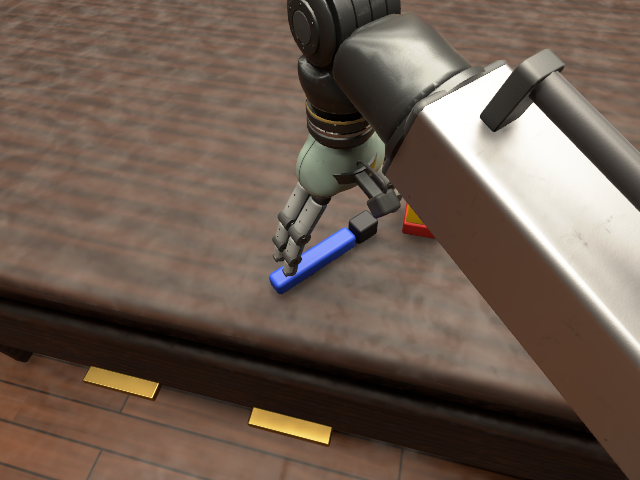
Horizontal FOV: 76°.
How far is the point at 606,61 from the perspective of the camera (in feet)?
2.702

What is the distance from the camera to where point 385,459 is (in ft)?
4.437

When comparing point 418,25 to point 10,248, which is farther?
point 10,248

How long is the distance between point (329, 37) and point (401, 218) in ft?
1.265

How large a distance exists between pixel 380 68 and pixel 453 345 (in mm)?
367

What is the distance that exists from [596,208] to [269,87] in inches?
28.24

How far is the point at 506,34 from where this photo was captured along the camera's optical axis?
89.6 centimetres

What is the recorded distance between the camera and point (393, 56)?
0.230 metres

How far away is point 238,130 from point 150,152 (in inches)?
6.21

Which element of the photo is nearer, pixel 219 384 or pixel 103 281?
pixel 103 281

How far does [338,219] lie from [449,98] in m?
0.403

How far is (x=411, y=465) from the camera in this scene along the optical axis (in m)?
1.339

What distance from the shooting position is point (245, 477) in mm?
1336

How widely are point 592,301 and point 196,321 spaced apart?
45.4 centimetres

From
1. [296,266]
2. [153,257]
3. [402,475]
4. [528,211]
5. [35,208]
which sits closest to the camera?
[528,211]

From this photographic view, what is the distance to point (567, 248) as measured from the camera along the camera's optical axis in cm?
18.9

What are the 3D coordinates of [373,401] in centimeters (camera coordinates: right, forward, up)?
(9.5, 72.3, -28.7)

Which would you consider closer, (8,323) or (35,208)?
(35,208)

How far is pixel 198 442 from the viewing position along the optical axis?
4.601ft

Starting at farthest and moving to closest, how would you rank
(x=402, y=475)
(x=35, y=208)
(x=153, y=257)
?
(x=402, y=475) > (x=35, y=208) > (x=153, y=257)

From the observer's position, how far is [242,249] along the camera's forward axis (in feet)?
1.923

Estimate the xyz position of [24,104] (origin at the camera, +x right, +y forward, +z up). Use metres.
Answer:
(-0.587, 0.809, 0.269)

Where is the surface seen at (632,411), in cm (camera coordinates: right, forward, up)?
(14.7, 19.2, -8.1)
